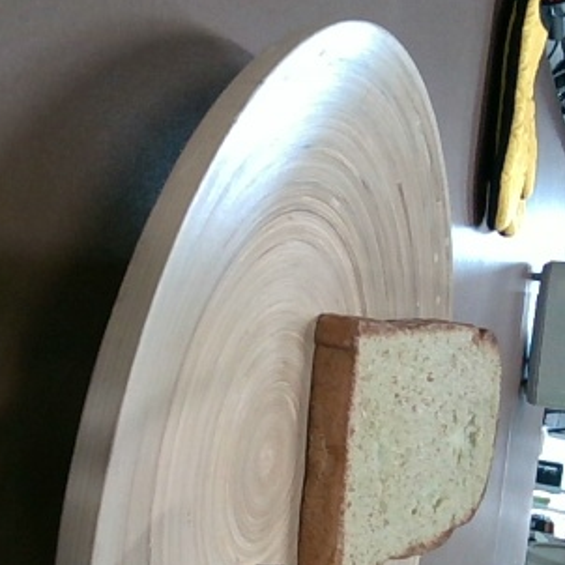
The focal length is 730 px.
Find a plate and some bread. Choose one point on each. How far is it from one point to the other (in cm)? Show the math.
Plate: pixel (217, 491), depth ≈ 23.4 cm
Bread: pixel (405, 449), depth ≈ 31.7 cm
Offset across the image ≈ 8.5 cm
Depth offset = 31.7 - 23.4 = 8.3 cm
Total distance = √(offset across the image² + depth offset²) = √(8.5² + 8.3²) = 11.9 cm
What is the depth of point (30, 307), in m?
0.169
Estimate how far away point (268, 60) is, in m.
0.176
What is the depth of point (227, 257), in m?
0.207
